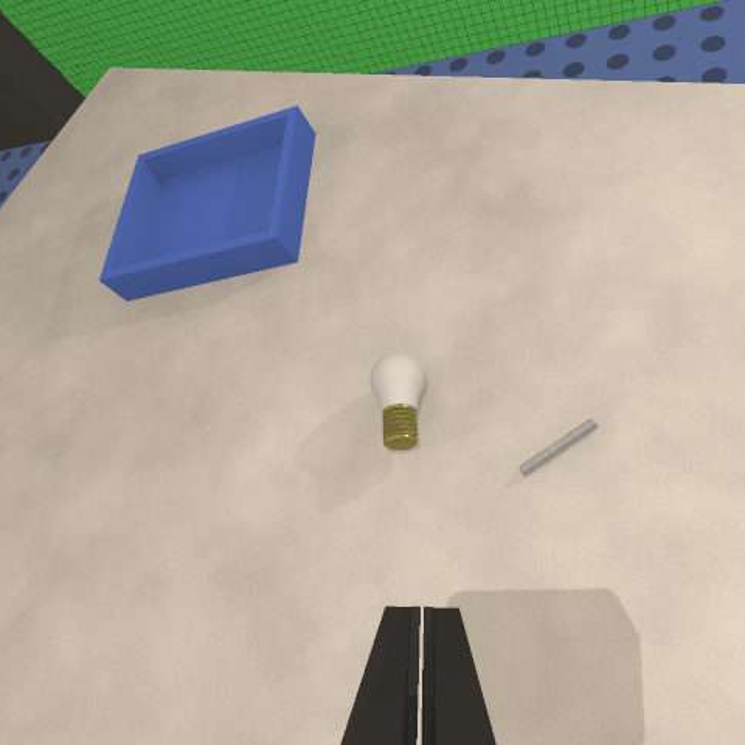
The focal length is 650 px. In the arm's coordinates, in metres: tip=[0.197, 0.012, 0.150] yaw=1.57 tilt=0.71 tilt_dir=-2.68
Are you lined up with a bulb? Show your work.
Bulb: pixel (398, 398)
Spot straight below the gripper: (521, 664)
Offset right in the image ≈ -0.041 m
Offset up in the image ≈ 0.095 m
Image right, in the arm's axes = (cos(yaw), sin(yaw)) = (cos(1.57), sin(1.57)) = (0.001, 1.000)
Image up, in the arm's axes = (-sin(yaw), cos(yaw)) = (-1.000, 0.001)
Move = offset right · image right + offset up · image up = -0.041 · (0.001, 1.000) + 0.095 · (-1.000, 0.001) = (-0.095, -0.041) m
Target = tip + move = (0.197, 0.012) + (-0.095, -0.041) = (0.102, -0.029) m
Distance to move = √((-0.095)² + (-0.041)²) = 0.103 m
Lined up (within 0.02 m)? 0.103 ≥ 0.02, so no
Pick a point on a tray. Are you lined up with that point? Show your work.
Tray: pixel (213, 207)
Spot straight below the gripper: (521, 664)
Offset right in the image ≈ -0.172 m
Offset up in the image ≈ 0.244 m
Image right, in the arm's axes = (cos(yaw), sin(yaw)) = (cos(1.57), sin(1.57)) = (0.001, 1.000)
Image up, in the arm's axes = (-sin(yaw), cos(yaw)) = (-1.000, 0.001)
Move = offset right · image right + offset up · image up = -0.172 · (0.001, 1.000) + 0.244 · (-1.000, 0.001) = (-0.244, -0.172) m
Target = tip + move = (0.197, 0.012) + (-0.244, -0.172) = (-0.047, -0.160) m
Distance to move = √((-0.244)² + (-0.172)²) = 0.299 m
Lined up (within 0.02 m)? 0.299 ≥ 0.02, so no
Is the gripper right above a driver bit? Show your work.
Driver bit: pixel (559, 447)
Spot straight below the gripper: (521, 664)
Offset right in the image ≈ 0.018 m
Offset up in the image ≈ 0.073 m
Image right, in the arm's axes = (cos(yaw), sin(yaw)) = (cos(1.57), sin(1.57)) = (0.001, 1.000)
Image up, in the arm's axes = (-sin(yaw), cos(yaw)) = (-1.000, 0.001)
Move = offset right · image right + offset up · image up = 0.018 · (0.001, 1.000) + 0.073 · (-1.000, 0.001) = (-0.073, 0.018) m
Target = tip + move = (0.197, 0.012) + (-0.073, 0.018) = (0.124, 0.030) m
Distance to move = √((-0.073)² + 0.018²) = 0.075 m
Lined up (within 0.02 m)? 0.075 ≥ 0.02, so no
